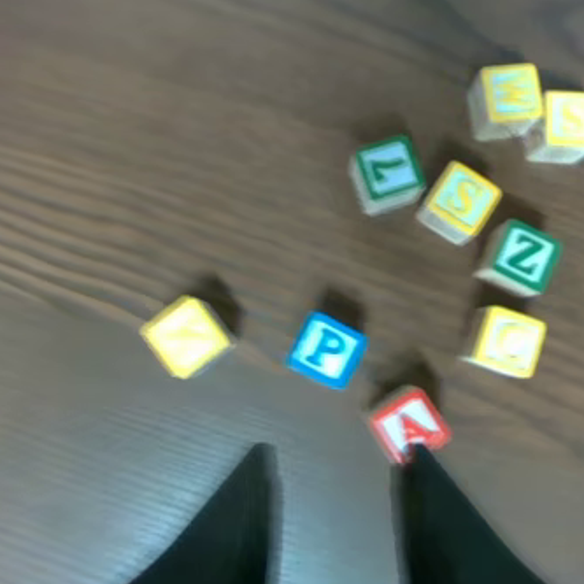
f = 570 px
Turning the photo upside down by flipping it top to bottom, on which side would the yellow cube near x=185, y=334 appear, left or right?
left
Poking the yellow block near x=570, y=106 so it drifts away from the yellow cube near x=185, y=334: left or right side, as the camera sees it?
left
